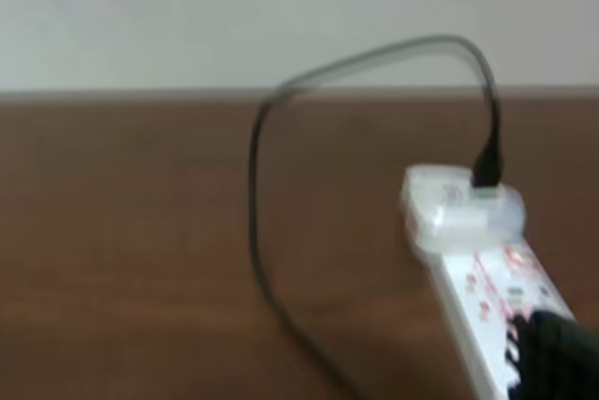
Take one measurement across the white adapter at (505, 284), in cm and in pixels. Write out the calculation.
True size ≈ 6.7 cm
Edge pixels: (445, 310), (541, 269)
Size in the image = √((541 − 445)² + (310 − 269)²) = 104 px
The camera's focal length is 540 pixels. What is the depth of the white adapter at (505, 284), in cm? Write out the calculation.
Depth = focal length × true size ÷ size in the image = 540 × 6.7 ÷ 104 = 34.8 cm
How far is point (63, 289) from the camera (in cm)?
37.1
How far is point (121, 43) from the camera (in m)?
0.607
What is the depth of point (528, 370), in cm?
9.0
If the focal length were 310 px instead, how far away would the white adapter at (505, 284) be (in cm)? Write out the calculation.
Depth = focal length × true size ÷ size in the image = 310 × 6.7 ÷ 104 = 20.0 cm
